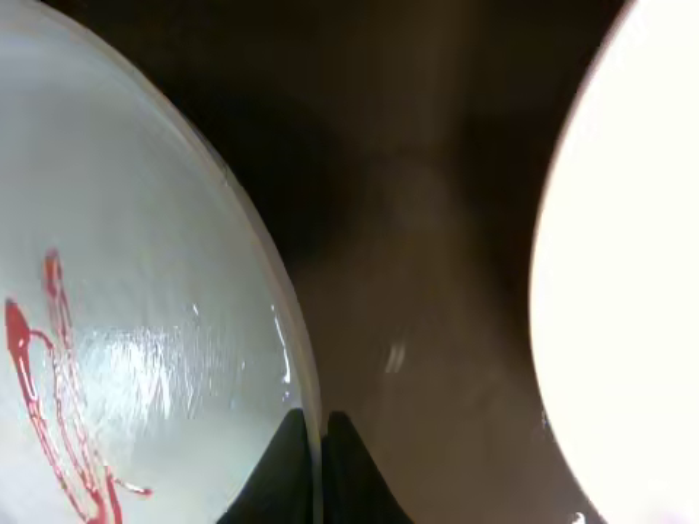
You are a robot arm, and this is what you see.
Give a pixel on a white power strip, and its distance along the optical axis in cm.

I don't see a white power strip.

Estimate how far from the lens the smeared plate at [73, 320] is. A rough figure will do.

Around 13cm.

